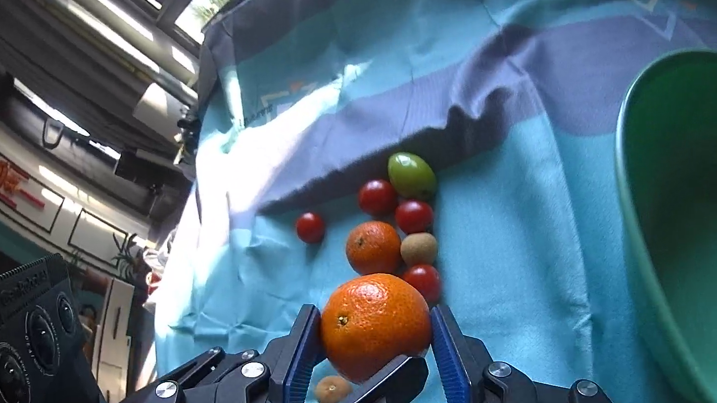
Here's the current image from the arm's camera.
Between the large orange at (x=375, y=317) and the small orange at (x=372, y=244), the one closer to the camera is the large orange.
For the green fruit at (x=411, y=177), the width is 0.038 meters.
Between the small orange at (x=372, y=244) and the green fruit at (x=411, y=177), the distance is 0.061 meters.
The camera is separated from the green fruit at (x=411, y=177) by 0.231 meters.
